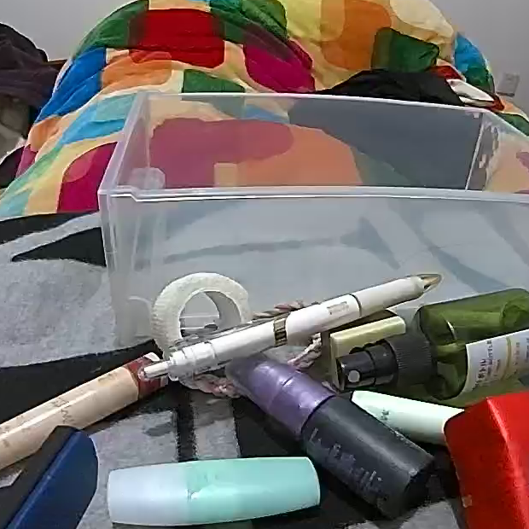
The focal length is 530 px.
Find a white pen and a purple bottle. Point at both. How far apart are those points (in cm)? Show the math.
White pen: pixel (298, 326), depth ≈ 20.6 cm
Purple bottle: pixel (369, 456), depth ≈ 16.6 cm
Offset in the image plane ≈ 4.7 cm
Depth offset = 20.6 - 16.6 = 4.0 cm
Straight-line distance = √(offset in the image plane² + depth offset²) = √(4.7² + 4.0²) = 6.2 cm
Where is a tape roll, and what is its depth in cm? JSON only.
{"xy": [227, 295], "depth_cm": 20.8}
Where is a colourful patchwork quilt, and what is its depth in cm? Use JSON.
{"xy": [236, 33], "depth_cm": 81.4}
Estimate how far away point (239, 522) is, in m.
0.164
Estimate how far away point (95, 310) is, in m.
0.247
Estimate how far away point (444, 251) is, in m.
0.246
